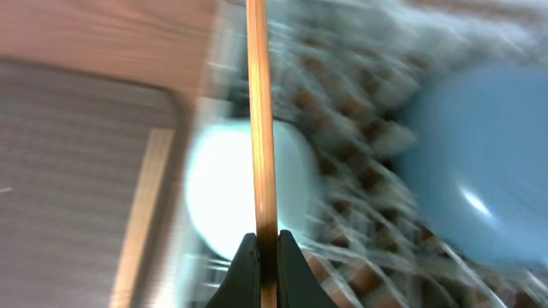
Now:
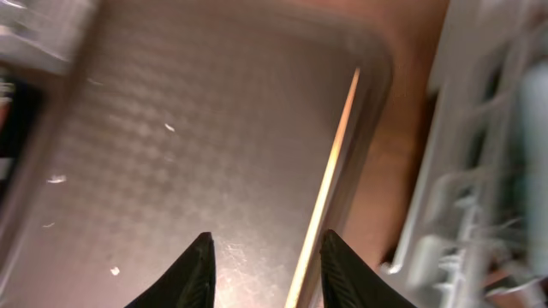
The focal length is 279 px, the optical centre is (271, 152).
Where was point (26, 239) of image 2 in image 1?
out of view
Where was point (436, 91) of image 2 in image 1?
hidden
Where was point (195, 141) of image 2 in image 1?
[23, 200]
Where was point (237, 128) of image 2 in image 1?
[64, 183]
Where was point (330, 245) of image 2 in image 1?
on the gripper
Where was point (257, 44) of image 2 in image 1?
[81, 110]
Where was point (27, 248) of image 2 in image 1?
out of view
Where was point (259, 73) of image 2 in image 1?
[83, 134]
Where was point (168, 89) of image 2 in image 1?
out of view
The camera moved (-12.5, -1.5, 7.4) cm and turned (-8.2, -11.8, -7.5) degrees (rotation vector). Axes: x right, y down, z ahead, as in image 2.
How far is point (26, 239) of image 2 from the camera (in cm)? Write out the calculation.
Same point in image 1: out of view, so can't triangulate
Depth by eye ≈ 27.1 cm
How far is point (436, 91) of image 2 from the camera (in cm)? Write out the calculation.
Same point in image 1: hidden, so can't triangulate
Depth by eye ≈ 23.2 cm
